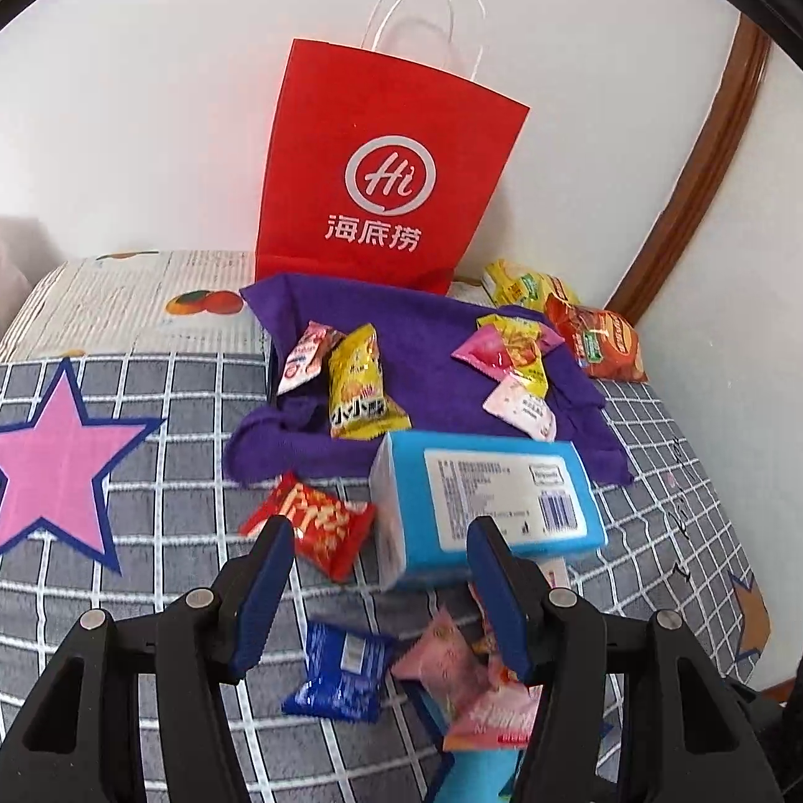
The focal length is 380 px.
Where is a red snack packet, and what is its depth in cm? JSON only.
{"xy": [330, 528], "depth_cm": 22.2}
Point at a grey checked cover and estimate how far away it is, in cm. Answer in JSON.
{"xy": [675, 506], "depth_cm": 35.4}
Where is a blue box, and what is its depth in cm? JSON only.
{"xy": [430, 481], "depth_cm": 21.8}
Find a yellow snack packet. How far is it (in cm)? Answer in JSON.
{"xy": [361, 411], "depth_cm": 27.7}
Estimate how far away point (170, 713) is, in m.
0.042
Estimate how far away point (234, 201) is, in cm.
38.1
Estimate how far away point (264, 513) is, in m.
0.230
